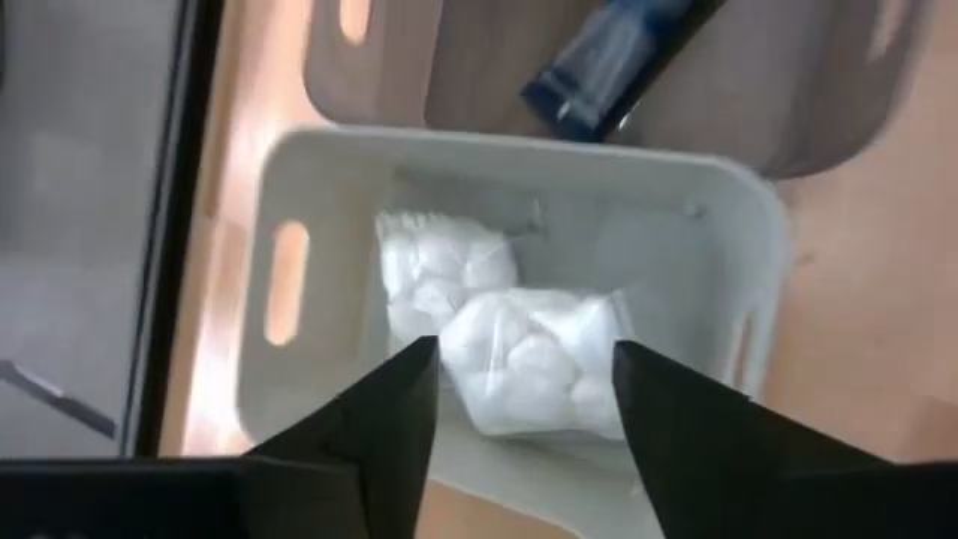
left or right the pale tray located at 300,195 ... Left.
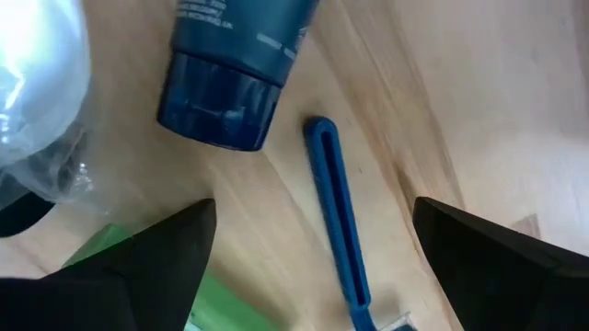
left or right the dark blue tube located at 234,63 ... Left.
